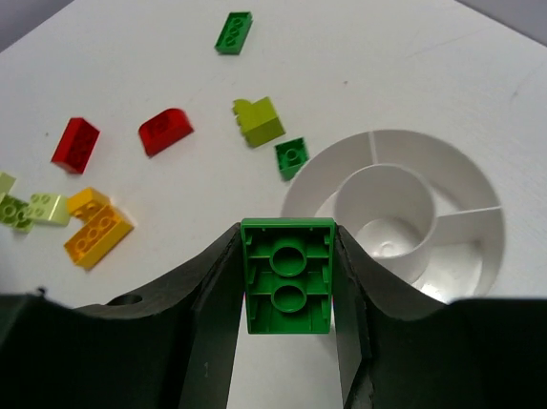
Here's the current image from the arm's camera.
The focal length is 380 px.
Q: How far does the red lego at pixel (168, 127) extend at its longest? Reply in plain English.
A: Based on the photo, the length of the red lego at pixel (168, 127) is estimated at 59 mm.
